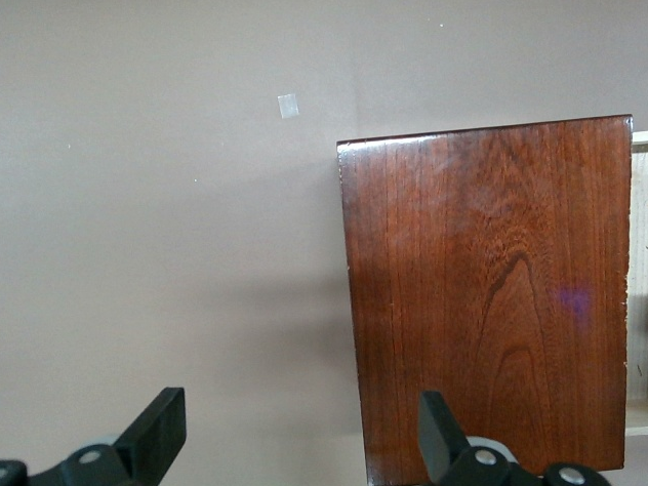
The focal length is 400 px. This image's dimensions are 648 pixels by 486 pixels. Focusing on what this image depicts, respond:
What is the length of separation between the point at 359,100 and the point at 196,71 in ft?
0.74

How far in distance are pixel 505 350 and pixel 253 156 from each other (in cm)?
39.5

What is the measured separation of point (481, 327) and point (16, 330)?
0.66m

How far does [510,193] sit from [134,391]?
594 mm

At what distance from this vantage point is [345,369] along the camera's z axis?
59.5 cm

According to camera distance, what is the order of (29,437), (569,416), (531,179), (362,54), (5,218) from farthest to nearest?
(29,437) > (5,218) > (362,54) > (569,416) > (531,179)

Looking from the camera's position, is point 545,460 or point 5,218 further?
point 5,218

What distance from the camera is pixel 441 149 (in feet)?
1.13

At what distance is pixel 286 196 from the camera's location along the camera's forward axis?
22.12 inches

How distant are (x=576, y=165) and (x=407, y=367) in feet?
0.77

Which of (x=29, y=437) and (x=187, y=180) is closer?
(x=187, y=180)

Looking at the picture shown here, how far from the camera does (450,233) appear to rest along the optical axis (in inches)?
13.89

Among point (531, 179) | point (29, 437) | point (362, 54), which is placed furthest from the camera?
point (29, 437)

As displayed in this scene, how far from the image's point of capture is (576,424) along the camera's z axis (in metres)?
0.38

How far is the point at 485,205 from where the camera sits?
34.9 centimetres

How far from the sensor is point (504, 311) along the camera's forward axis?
0.36 metres

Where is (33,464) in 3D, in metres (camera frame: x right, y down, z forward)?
(-0.465, 0.355, 0.632)

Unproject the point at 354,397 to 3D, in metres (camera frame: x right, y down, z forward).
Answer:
(0.046, 0.236, 0.602)

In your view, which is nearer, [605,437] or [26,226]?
[605,437]

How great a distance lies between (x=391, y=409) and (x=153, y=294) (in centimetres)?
38.9

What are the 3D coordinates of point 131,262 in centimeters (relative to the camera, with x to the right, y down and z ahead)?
(-28.1, 2.9, 58.2)

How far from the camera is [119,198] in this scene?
568 mm

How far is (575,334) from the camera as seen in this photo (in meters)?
0.36
